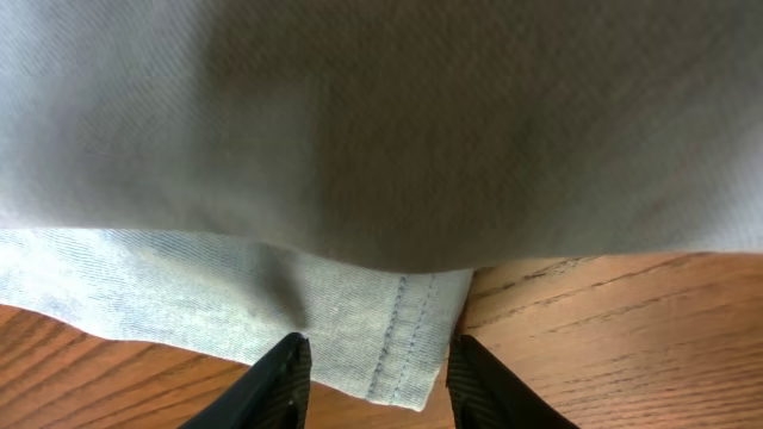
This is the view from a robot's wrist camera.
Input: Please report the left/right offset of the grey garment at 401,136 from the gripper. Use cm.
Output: right: 0.4 cm
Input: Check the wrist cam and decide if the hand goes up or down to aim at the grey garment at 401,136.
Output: up
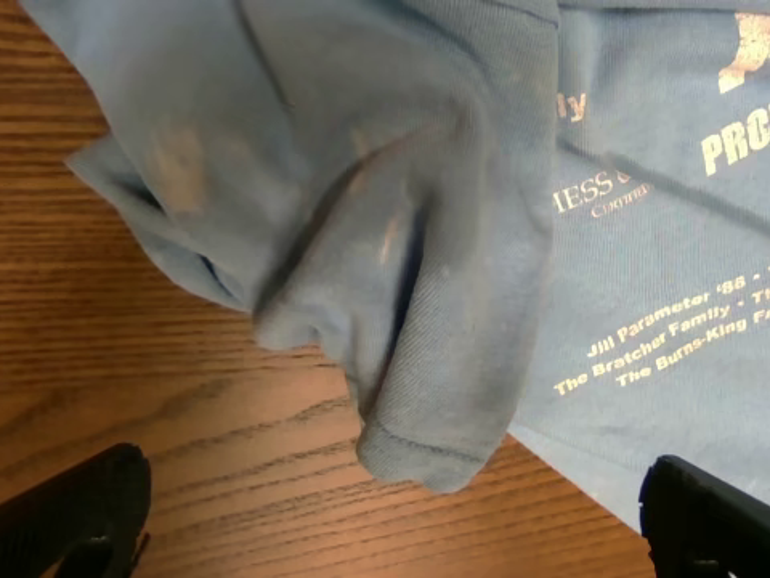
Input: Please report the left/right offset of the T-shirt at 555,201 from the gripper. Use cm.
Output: right: 4.6 cm
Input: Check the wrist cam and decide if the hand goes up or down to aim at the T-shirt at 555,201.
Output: up
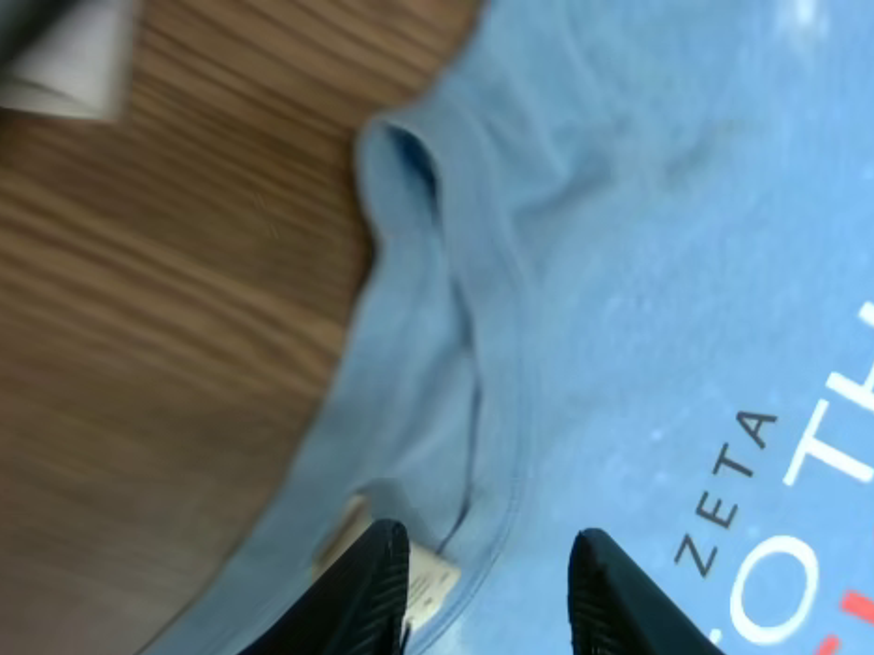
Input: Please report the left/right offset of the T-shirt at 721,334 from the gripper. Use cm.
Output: right: 7.5 cm
